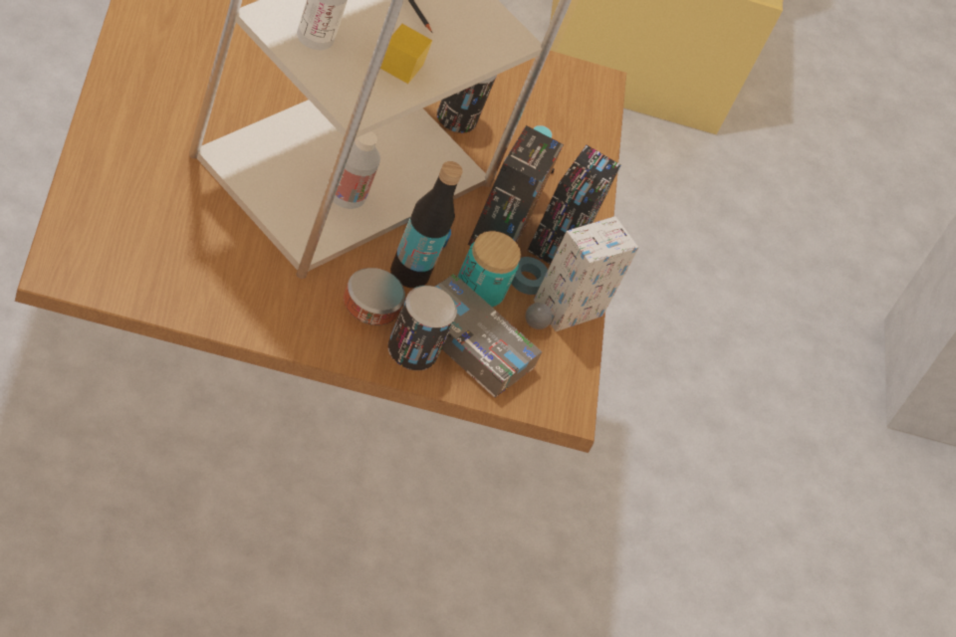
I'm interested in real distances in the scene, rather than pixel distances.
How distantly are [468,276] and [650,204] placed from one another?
1556 mm

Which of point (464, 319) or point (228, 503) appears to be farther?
point (228, 503)

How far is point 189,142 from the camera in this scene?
3.317 m

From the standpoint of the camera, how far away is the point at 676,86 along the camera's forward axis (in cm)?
483.4

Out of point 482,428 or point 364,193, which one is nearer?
point 364,193

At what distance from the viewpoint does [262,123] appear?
11.037ft

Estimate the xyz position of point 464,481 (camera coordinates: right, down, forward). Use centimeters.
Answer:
(-2.5, 30.3, 414.1)

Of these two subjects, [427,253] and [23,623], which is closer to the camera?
[427,253]

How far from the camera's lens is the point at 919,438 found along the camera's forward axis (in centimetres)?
453.8

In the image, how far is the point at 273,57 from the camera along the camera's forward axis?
3.056 m

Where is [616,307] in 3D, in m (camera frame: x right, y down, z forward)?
(0.283, -0.023, 4.526)

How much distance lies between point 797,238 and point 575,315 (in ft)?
5.336

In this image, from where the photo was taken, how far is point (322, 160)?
335.2 centimetres

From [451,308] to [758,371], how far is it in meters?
1.543

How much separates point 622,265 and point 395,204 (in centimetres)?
36.3

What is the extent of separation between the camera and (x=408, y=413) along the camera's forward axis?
420.3 cm

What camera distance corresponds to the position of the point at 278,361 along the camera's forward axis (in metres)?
3.118
